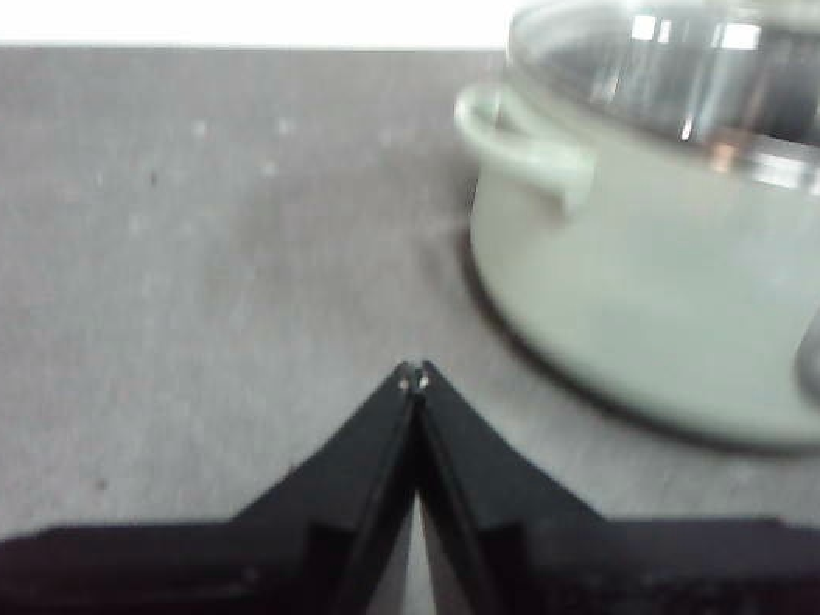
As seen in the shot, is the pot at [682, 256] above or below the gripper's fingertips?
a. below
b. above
b
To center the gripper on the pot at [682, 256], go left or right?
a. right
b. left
a
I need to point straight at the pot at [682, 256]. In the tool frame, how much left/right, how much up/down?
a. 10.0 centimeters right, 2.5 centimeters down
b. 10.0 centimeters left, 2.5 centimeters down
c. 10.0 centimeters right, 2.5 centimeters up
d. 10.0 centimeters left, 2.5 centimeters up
a
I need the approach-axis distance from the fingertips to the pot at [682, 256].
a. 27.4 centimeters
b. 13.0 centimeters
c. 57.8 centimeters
b
